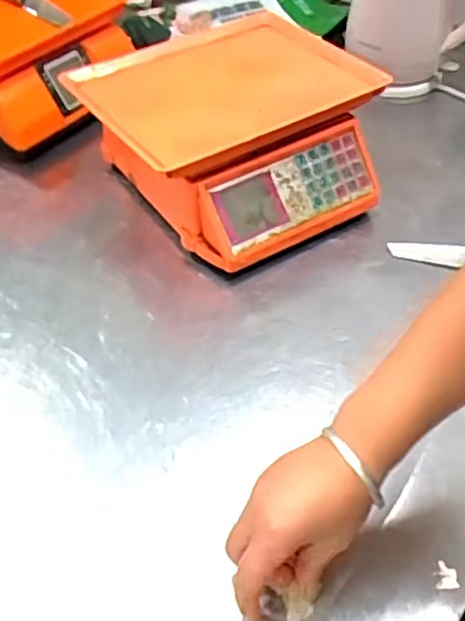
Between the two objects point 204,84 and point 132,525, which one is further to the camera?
point 204,84

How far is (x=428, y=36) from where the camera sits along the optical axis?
107.3 cm

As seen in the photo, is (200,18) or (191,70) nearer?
(191,70)

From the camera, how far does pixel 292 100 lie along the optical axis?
26.34 inches

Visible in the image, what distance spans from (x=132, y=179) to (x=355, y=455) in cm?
49.1

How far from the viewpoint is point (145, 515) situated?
1.619ft

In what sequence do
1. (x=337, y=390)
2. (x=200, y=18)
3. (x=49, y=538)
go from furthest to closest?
(x=200, y=18), (x=337, y=390), (x=49, y=538)

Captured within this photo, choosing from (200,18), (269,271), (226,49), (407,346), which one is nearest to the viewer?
(407,346)

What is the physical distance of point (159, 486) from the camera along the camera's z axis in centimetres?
50.9

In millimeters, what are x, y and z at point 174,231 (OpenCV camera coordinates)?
(-65, -89, 713)

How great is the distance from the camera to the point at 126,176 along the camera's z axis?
790 mm

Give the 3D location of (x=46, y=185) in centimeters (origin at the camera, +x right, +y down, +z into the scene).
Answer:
(-22.9, -15.5, 79.1)

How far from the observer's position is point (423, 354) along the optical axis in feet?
1.28

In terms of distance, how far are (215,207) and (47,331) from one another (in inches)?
8.08

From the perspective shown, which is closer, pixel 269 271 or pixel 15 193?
pixel 269 271

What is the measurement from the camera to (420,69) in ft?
2.91

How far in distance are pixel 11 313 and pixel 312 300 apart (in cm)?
30.4

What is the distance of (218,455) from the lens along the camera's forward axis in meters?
0.52

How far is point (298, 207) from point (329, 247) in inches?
2.38

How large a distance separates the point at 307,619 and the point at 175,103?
0.49 m

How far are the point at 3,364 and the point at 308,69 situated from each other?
47.2 cm

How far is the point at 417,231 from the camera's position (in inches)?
28.31

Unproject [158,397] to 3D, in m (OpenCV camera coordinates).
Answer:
(-0.065, 0.077, 0.562)
